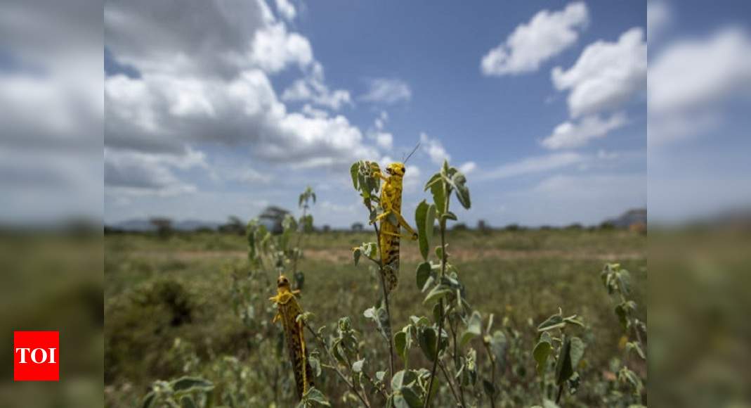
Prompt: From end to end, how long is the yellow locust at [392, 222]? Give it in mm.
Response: Approximately 74 millimeters

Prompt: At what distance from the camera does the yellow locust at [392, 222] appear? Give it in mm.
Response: Approximately 221 millimeters

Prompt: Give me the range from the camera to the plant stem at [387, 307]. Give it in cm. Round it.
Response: Approximately 22 centimeters

